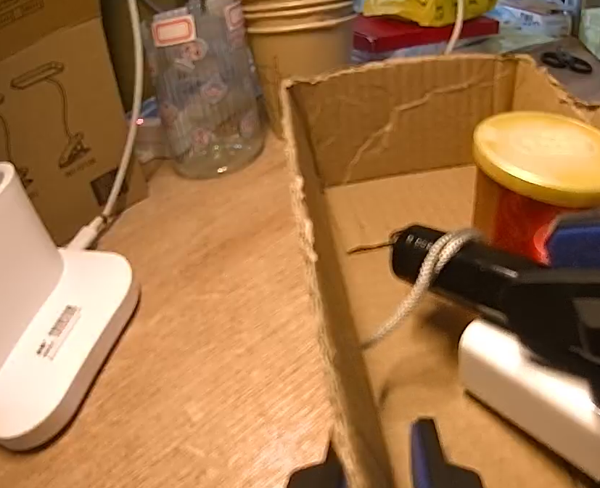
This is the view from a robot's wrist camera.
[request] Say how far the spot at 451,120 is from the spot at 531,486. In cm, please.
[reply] 18.0
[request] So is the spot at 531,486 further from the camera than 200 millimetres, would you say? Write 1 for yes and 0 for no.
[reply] 0
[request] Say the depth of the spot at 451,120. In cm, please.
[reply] 21.9
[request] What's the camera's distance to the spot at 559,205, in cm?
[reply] 11.7
